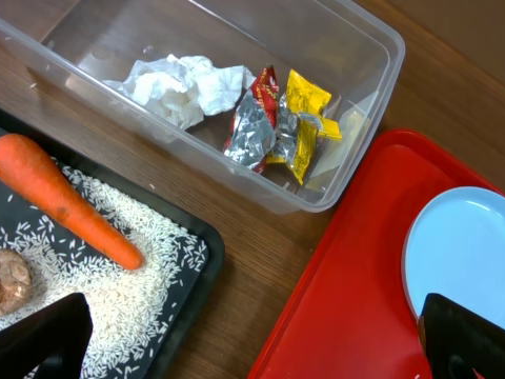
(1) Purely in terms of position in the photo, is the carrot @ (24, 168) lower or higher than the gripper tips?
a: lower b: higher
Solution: b
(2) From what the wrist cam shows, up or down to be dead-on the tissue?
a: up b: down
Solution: a
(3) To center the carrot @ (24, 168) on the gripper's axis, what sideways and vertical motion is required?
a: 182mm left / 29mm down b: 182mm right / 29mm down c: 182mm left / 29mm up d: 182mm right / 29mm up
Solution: a
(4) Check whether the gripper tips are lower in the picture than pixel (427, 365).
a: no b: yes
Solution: a
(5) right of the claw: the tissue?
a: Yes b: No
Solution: b
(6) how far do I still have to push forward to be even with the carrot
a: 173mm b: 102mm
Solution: a
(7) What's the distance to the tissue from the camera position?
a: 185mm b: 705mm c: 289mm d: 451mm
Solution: c
